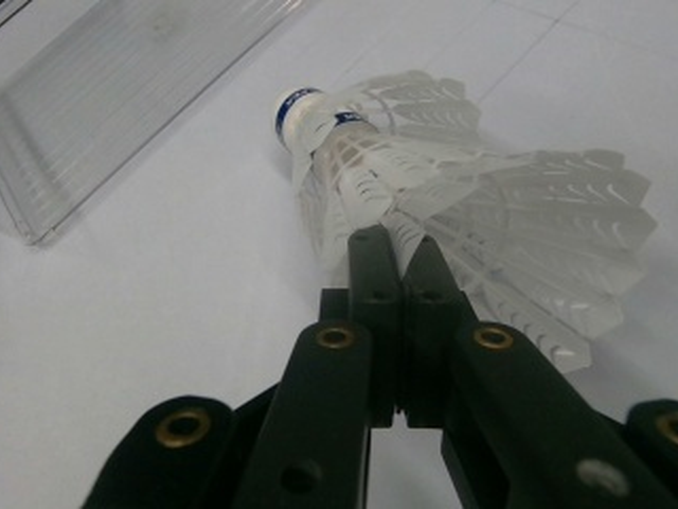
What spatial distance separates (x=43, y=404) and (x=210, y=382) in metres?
0.07

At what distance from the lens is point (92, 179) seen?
22.9 centimetres

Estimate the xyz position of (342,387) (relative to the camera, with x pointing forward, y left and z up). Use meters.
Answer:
(0.062, 0.000, -0.018)

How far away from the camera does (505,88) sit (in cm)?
17.1

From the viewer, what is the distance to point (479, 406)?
0.06 meters

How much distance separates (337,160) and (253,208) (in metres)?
0.07

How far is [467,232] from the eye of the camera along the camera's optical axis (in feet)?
0.38

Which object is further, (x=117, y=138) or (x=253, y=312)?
(x=117, y=138)

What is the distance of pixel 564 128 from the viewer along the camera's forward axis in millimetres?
155

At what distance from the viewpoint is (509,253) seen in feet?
0.38

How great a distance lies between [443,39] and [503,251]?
0.12 metres

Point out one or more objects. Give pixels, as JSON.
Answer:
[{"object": "white feathered shuttlecock", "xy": [454, 200]}]

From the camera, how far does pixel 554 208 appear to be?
0.12 m

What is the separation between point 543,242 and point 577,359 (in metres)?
0.03

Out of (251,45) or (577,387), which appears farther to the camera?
(251,45)

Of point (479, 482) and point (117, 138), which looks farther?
point (117, 138)

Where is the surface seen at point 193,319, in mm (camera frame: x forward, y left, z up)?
(172, 54, -24)

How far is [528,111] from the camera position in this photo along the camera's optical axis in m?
0.16
